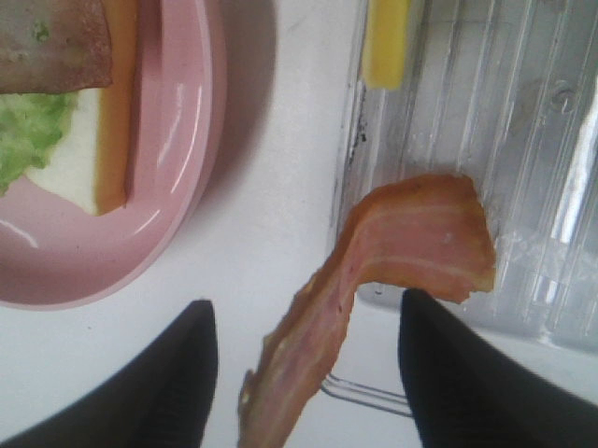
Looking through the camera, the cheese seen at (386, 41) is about 3.5 in away.
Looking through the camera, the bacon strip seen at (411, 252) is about 6.8 in away.
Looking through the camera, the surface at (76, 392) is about 10.2 in away.
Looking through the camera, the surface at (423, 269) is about 6.9 in away.
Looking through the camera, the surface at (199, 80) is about 7.0 in away.
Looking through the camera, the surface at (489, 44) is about 6.4 in away.
